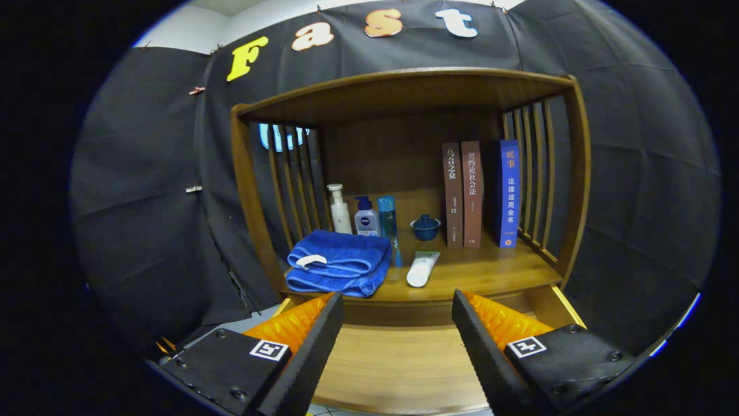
closer to camera: point (483, 359) or point (397, 185)? Tell me briefly. Answer: Going with point (483, 359).
How far does the camera sit from point (456, 183)? Measure in centimetres. Tell me briefly. Answer: 44.5 cm from the camera.
Depth reading at point (390, 258)? Measure in centimetres. Tell me briefly. Answer: The camera is 46.8 cm from point (390, 258).
Can you estimate how far point (483, 359) is from point (333, 277)? Measure in centimetres. Tell me briefly. Answer: It comes to 32.0 cm.
What's the distance between point (324, 67) and point (390, 258)? Measure in centimetres. Tell me briefly. Answer: Looks like 109.6 cm.
How far away from the viewer does point (324, 67) sit? Measure in centimetres. Tell me briefly. Answer: Close to 92.7 cm.
Does point (333, 277) appear closer to the camera than point (308, 47) in this picture? Answer: yes
